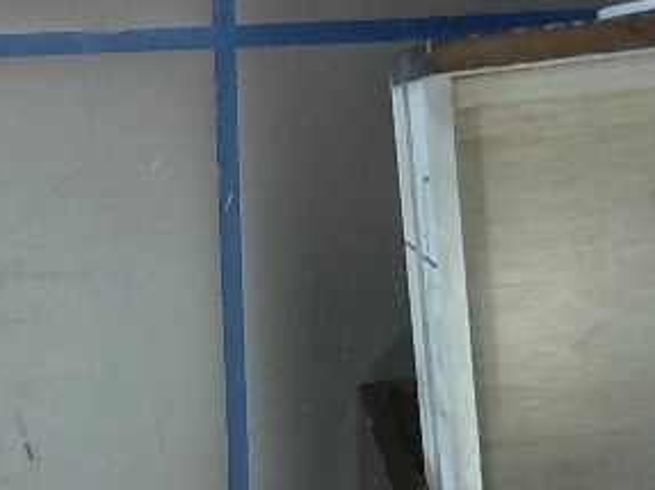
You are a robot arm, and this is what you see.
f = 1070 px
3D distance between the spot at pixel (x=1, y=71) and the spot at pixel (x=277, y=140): 12.7 cm
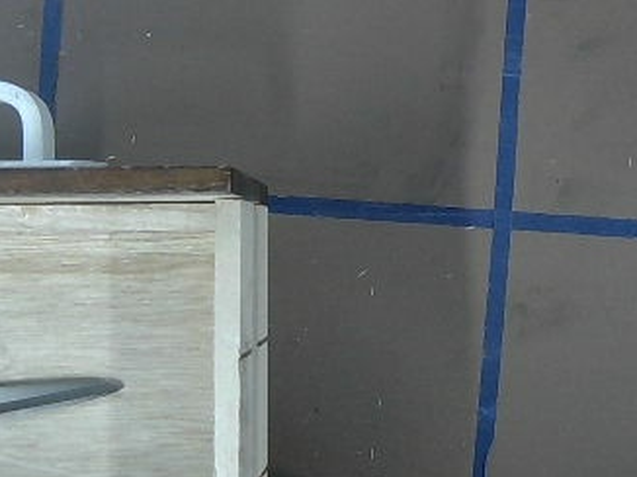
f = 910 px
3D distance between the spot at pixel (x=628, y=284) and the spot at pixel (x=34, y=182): 30.4 cm
